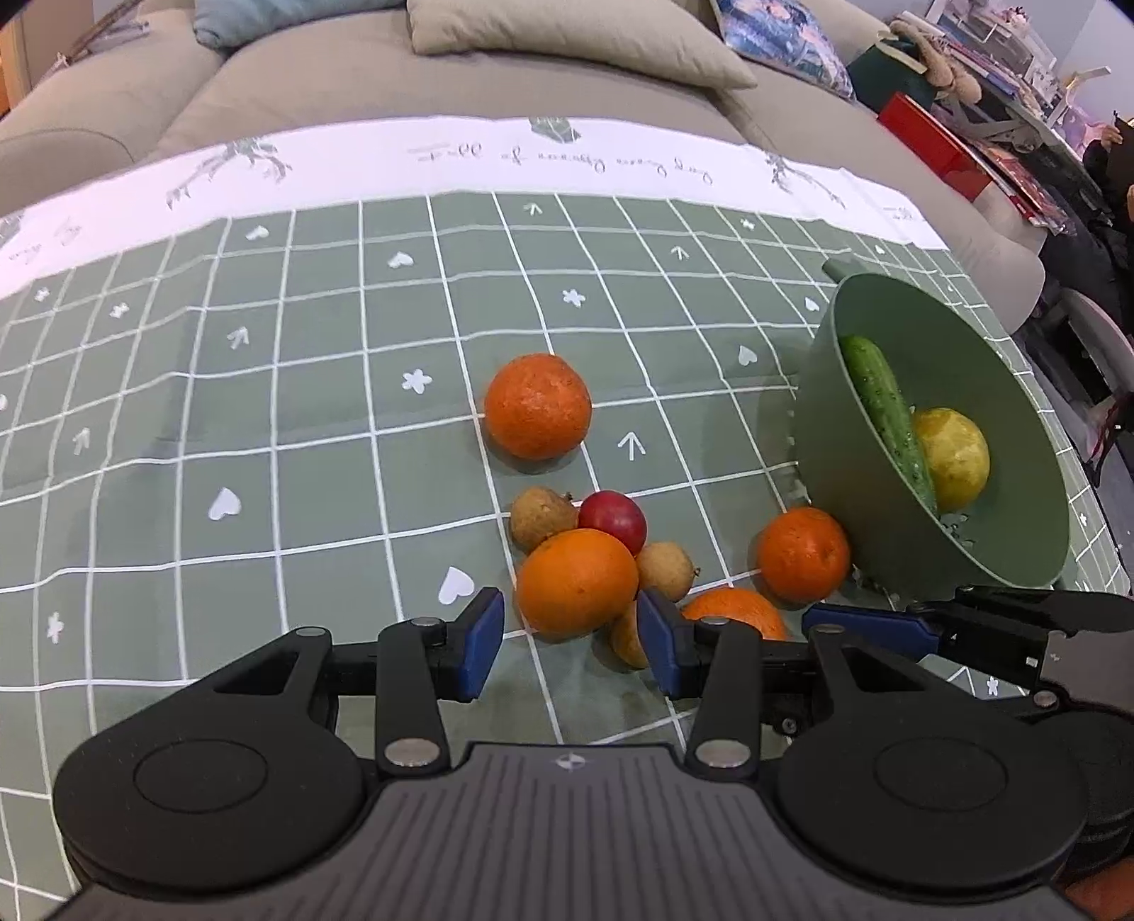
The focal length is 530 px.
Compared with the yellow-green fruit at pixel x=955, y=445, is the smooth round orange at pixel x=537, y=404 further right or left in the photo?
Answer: left
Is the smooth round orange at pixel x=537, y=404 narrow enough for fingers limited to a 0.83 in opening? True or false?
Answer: False.
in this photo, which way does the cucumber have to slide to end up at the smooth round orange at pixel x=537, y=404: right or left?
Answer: left
